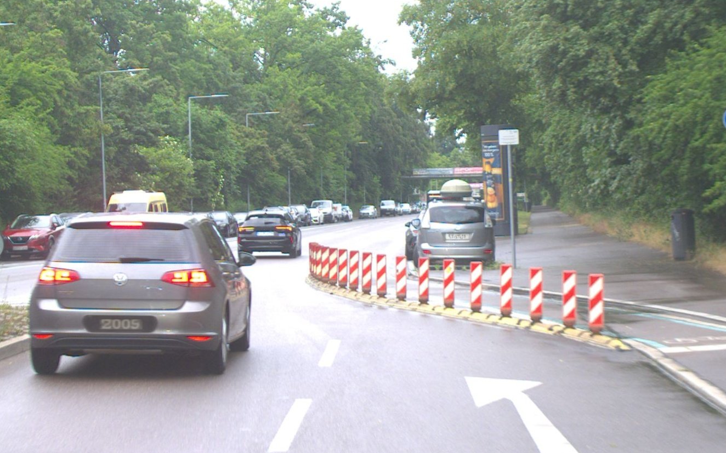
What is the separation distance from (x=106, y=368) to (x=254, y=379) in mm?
1744

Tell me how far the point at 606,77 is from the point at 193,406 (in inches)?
858

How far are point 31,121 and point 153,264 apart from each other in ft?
179

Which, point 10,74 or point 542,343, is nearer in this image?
point 542,343

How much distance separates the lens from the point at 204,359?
50.7 ft

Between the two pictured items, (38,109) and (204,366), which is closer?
(204,366)

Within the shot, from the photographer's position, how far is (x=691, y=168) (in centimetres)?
3382

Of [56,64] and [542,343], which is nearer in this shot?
[542,343]

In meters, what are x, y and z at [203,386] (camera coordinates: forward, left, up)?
(16.00, 1.36, -1.36)

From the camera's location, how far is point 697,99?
107ft

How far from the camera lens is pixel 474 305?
90.6ft

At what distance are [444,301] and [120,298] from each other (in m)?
11.1

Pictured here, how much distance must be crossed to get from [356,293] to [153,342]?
49.8 feet

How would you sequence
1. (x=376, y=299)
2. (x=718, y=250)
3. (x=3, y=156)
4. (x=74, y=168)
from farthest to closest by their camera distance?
(x=74, y=168), (x=3, y=156), (x=718, y=250), (x=376, y=299)

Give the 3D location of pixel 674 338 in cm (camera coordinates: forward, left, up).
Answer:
(2097, -347, -124)

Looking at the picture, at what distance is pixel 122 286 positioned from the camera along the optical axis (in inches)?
603

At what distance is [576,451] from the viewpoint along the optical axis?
1199cm

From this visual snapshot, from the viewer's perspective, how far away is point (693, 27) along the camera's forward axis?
1394 inches

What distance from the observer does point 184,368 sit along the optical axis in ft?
51.4

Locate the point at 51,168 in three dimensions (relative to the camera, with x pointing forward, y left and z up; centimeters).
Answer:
(7265, 1210, 222)

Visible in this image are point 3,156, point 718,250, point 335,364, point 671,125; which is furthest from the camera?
point 3,156

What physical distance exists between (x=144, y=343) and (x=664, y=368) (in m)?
5.06

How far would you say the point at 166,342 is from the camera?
15.3 metres
